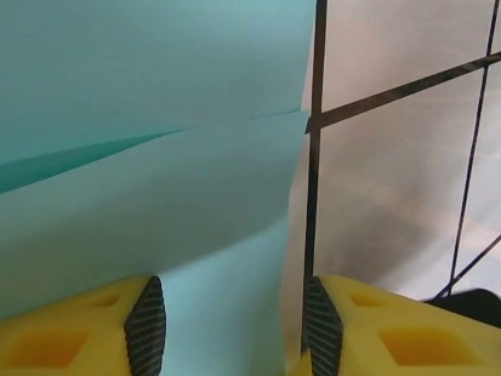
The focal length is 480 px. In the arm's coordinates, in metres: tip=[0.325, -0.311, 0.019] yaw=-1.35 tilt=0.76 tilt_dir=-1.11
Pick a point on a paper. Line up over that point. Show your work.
Paper: pixel (187, 206)
Where the gripper would land: (199, 272)
Gap right in the picture ≈ -0.003 m
Gap up in the picture ≈ 0.016 m
Picture right, in the arm's axes = (cos(yaw), sin(yaw)) = (cos(-1.35), sin(-1.35)) = (0.219, -0.976)
Picture up, in the arm's axes = (-sin(yaw), cos(yaw)) = (0.976, 0.219)
Move = gap right × picture right + gap up × picture up = -0.003 × (0.219, -0.976) + 0.016 × (0.976, 0.219) = (0.015, 0.006) m
Goal = tip + move = (0.325, -0.311) + (0.015, 0.006) = (0.340, -0.305) m
Length of the move = √(0.015² + 0.006²) = 0.016 m
Lined up to begin with (within 0.02 m)? 0.016 < 0.02, so yes
